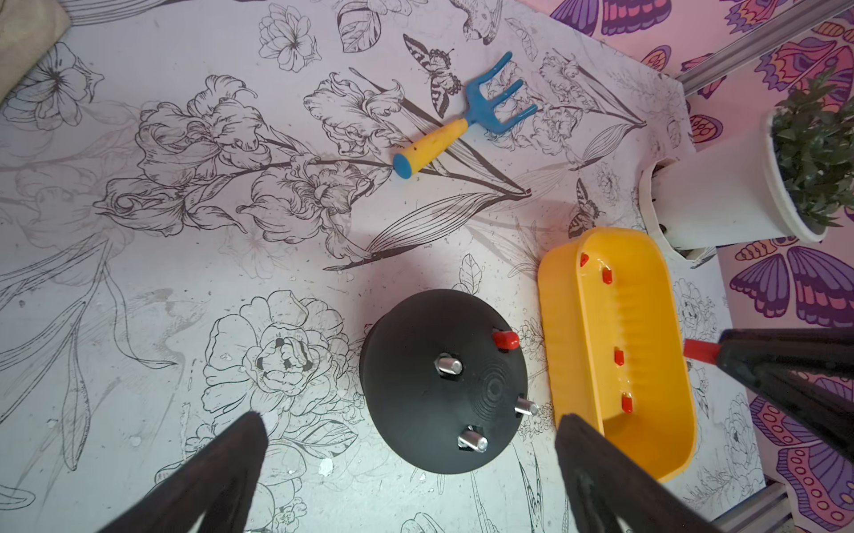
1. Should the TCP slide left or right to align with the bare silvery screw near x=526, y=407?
right
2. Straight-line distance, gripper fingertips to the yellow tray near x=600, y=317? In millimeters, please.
393
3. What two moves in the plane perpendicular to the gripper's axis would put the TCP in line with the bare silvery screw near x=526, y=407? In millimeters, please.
right 69 and down 68
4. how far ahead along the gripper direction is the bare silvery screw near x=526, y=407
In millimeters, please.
62
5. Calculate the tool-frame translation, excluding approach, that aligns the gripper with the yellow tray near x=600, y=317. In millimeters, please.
right 251 and down 153
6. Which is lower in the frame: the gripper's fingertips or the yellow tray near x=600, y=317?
the gripper's fingertips
